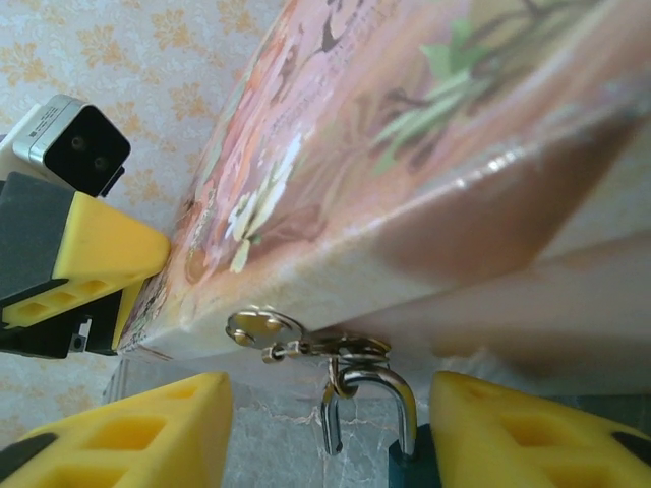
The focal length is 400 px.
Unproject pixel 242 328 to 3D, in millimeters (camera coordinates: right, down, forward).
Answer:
(-17, 18, 79)

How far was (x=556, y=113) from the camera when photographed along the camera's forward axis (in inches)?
1.23

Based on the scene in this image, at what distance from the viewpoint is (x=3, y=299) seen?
0.134 metres

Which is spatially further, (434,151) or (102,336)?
(102,336)

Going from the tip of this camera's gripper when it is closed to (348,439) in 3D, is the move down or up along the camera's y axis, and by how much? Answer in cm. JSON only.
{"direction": "down", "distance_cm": 4.3}

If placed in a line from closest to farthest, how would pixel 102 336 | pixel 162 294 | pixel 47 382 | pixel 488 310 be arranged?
pixel 488 310 < pixel 162 294 < pixel 102 336 < pixel 47 382

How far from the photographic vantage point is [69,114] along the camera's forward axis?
208 millimetres

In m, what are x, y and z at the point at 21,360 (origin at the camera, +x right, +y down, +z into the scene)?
(-0.450, 0.175, 0.575)

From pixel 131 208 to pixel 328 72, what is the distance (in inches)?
22.57

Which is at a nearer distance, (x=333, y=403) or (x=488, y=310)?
(x=488, y=310)

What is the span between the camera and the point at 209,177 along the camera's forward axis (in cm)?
16.3

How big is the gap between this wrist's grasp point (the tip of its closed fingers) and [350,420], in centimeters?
7.5

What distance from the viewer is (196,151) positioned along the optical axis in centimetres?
59.7

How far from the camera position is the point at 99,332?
8.12 inches

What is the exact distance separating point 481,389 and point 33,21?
64.4 cm

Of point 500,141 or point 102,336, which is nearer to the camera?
point 500,141

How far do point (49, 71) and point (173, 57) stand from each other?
0.506ft

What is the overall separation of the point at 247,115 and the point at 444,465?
130 mm

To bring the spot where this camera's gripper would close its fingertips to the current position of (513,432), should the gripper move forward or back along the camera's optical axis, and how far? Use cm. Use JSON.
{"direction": "back", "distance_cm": 2.1}

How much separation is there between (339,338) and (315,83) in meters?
0.058

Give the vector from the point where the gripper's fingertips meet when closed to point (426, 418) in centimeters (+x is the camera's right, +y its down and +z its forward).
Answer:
(3.1, 2.3, 3.6)

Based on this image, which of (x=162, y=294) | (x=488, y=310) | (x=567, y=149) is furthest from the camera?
(x=162, y=294)

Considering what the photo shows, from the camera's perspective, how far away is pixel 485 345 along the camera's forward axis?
0.077 m

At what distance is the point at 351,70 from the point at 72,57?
588 millimetres

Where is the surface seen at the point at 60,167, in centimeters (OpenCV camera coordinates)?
(-14.2, -3.9, 20.7)

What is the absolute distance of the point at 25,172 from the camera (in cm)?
20.7

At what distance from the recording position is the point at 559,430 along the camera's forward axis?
68mm
